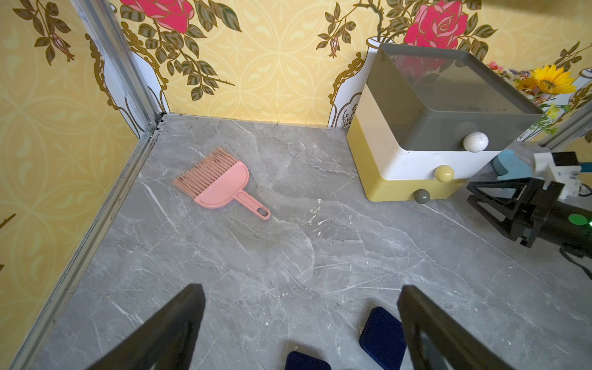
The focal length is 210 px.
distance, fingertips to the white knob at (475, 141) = 34cm
